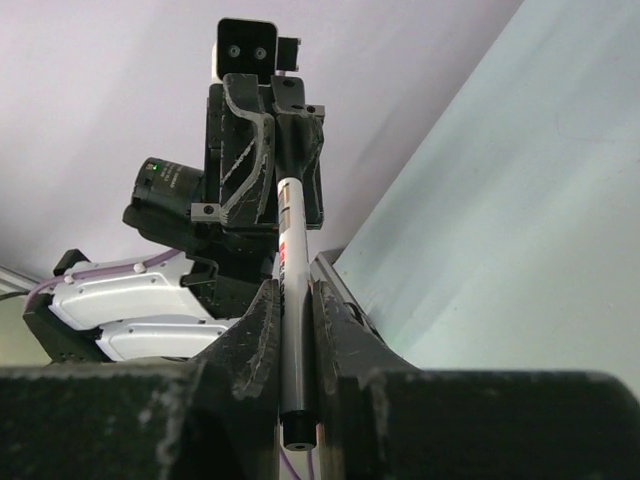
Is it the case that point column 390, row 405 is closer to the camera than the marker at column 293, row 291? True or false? True.
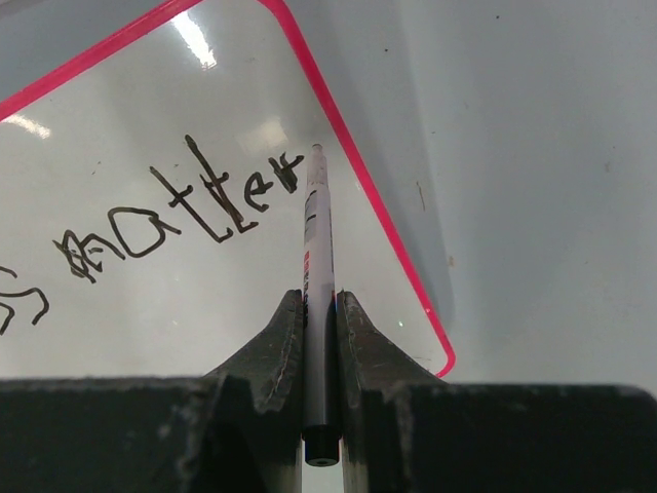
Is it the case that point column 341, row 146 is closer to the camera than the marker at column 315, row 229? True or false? False.
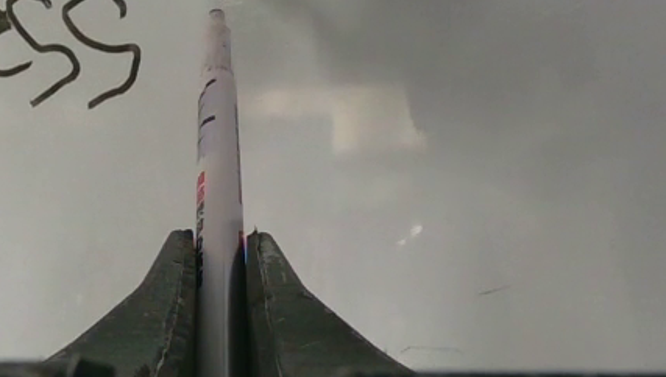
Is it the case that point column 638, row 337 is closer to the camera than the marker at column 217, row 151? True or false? False.
